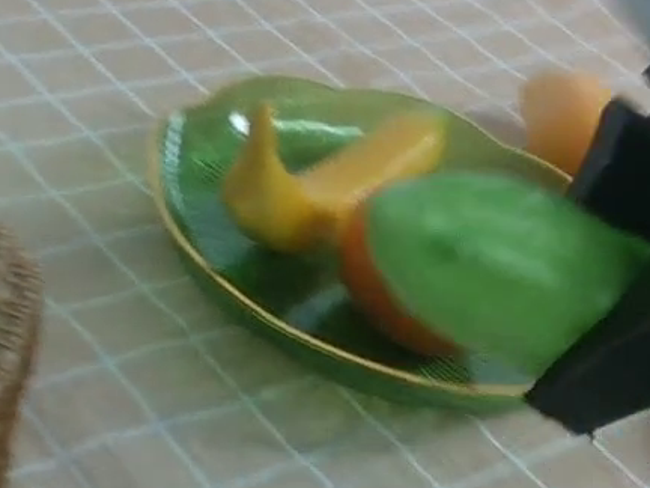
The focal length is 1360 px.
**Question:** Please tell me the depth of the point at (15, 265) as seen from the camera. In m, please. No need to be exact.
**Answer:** approximately 0.42 m

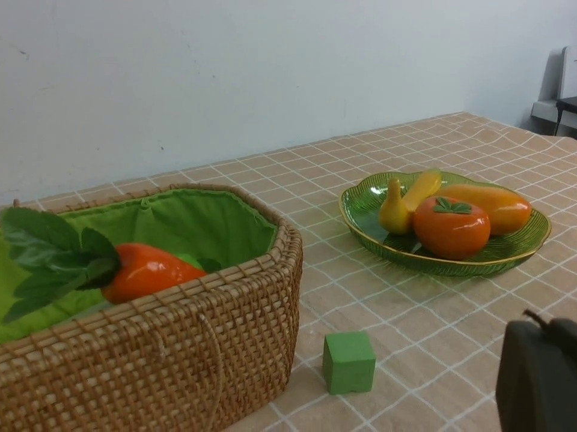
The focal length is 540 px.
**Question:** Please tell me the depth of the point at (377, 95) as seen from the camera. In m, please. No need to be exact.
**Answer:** approximately 1.06 m

